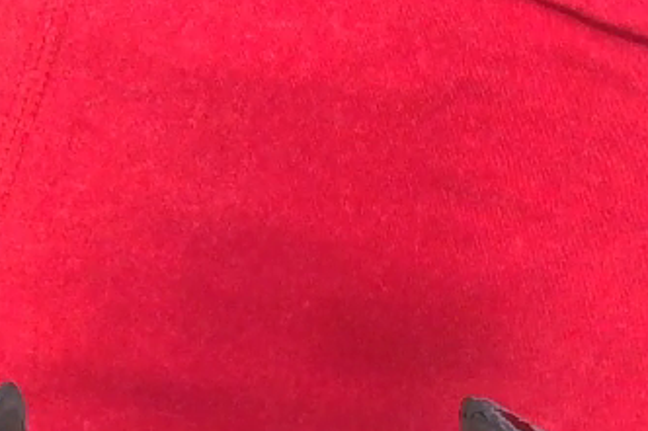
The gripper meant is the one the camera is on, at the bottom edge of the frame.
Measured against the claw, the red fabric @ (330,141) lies right.
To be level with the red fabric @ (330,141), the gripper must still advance 0.113 m.
